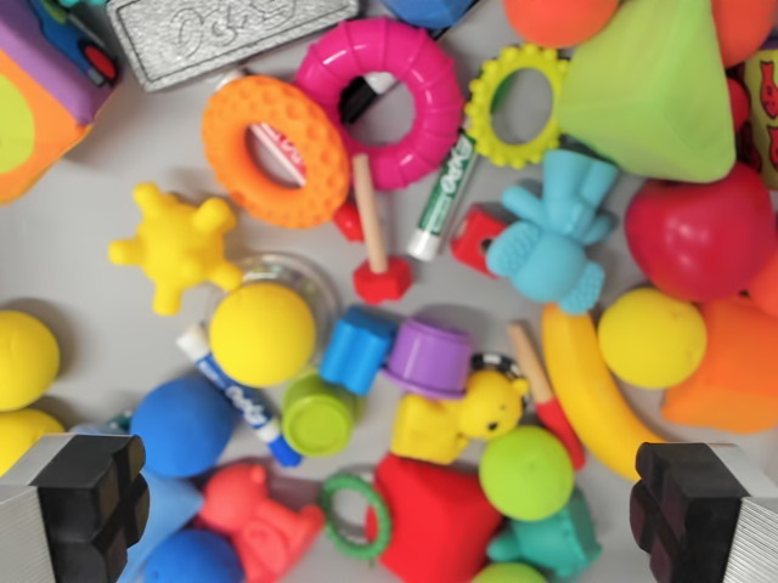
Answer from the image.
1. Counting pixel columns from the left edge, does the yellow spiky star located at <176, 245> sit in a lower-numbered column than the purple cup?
yes
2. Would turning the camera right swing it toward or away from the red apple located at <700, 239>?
toward
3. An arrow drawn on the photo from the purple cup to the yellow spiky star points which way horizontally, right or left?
left
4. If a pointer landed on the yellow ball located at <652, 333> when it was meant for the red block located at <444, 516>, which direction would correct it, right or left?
left
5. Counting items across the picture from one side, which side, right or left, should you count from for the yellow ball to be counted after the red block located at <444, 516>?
left
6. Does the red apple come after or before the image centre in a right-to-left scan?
before
